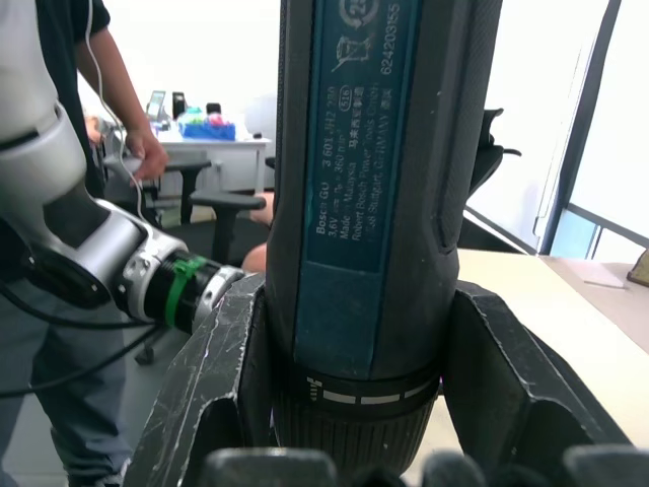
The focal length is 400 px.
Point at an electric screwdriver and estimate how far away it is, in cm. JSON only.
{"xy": [383, 78], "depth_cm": 5.8}
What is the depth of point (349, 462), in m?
0.084
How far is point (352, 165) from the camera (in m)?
0.062
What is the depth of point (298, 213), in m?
0.066
